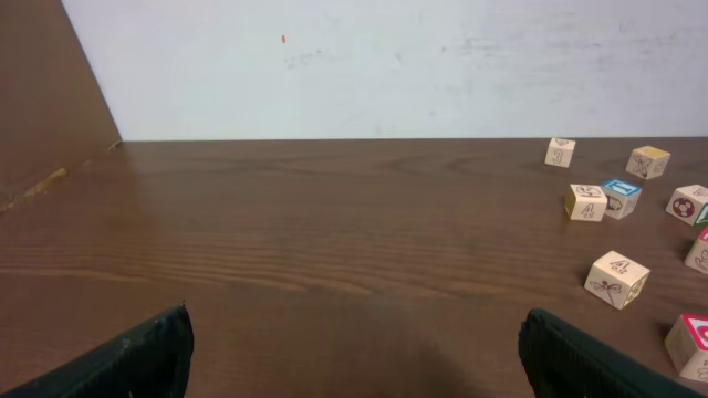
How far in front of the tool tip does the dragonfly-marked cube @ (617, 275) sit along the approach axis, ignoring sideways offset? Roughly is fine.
16 cm
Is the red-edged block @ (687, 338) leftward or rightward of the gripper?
Right
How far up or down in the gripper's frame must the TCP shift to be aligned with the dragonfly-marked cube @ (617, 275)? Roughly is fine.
Down: 11 cm
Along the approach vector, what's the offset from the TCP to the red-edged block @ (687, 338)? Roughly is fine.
10 cm
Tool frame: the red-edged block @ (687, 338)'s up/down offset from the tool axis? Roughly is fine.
Down: 11 cm
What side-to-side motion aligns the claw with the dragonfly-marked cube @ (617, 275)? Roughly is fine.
Right: 21 cm
